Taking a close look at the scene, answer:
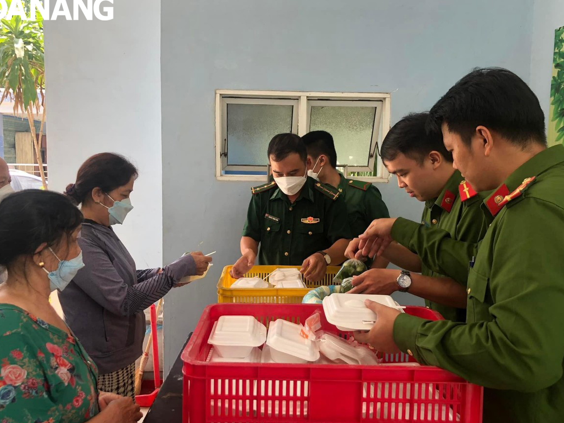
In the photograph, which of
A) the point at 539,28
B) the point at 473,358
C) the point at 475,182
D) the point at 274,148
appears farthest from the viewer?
the point at 539,28

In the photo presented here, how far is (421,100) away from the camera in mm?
2828

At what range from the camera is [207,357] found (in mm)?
955

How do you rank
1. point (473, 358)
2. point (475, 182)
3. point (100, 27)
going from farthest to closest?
point (100, 27)
point (475, 182)
point (473, 358)

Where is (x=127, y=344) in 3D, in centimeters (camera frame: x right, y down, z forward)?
(-67, 58, 175)

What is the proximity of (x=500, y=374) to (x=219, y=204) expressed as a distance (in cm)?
231

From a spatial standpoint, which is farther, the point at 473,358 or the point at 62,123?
the point at 62,123

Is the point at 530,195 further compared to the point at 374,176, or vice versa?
the point at 374,176

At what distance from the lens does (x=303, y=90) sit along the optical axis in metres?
2.78

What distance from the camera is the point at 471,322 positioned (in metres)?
0.91

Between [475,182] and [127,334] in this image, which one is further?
[127,334]

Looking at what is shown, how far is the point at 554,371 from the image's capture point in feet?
2.37

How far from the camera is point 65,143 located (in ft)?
12.1

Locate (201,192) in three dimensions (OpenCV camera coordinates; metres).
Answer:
(-0.57, -0.14, 2.83)

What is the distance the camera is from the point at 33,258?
3.50 ft

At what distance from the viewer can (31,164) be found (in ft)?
15.4

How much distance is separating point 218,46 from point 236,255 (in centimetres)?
145

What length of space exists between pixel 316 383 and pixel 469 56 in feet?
9.00

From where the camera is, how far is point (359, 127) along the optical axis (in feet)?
9.91

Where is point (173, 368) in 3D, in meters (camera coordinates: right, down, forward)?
(-0.38, 0.54, 1.39)

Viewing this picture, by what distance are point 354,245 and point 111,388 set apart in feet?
3.83

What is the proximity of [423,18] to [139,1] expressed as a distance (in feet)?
7.90

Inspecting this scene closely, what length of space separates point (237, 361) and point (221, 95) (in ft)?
7.34
